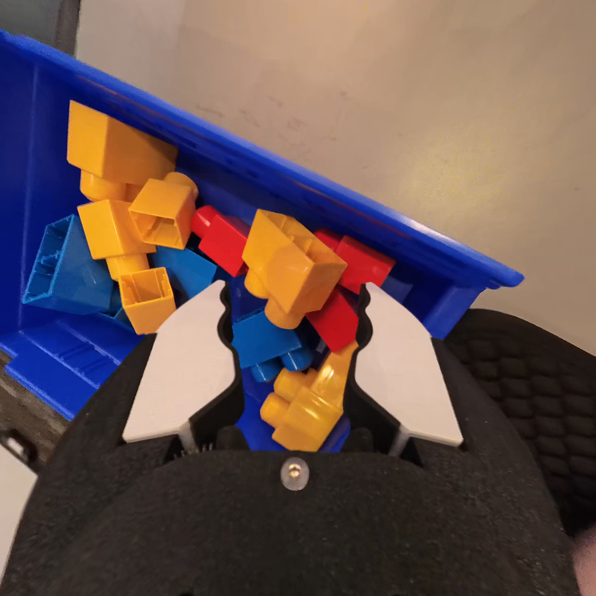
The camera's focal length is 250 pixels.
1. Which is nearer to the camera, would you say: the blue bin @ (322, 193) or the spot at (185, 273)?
The blue bin @ (322, 193).
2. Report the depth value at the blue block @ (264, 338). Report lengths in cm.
19.7 centimeters.
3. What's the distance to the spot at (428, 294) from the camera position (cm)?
16.1 centimeters.
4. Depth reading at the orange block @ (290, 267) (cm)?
14.4 centimeters.
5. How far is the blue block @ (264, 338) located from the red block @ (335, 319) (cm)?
5.9 centimeters.
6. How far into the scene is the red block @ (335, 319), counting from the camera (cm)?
17.8 centimeters.
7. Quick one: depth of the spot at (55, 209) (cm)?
19.2 centimeters.
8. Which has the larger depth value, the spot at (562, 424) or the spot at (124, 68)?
The spot at (124, 68).
